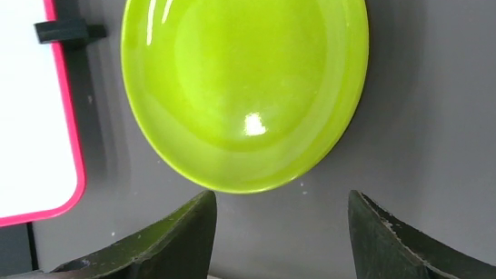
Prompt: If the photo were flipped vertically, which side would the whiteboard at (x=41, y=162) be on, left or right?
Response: left

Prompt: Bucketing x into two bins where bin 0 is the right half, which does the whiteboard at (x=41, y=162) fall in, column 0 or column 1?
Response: column 1

